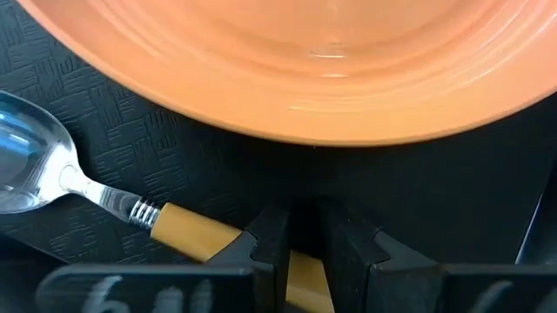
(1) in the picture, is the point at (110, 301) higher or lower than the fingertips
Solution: lower
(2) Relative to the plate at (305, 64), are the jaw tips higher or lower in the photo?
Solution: lower
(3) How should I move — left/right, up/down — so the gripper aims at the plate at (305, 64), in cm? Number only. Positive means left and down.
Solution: [0.1, -5.3]
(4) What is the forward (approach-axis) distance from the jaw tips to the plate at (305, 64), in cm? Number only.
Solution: 1.5
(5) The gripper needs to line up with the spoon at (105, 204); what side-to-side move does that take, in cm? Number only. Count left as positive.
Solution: 7.4
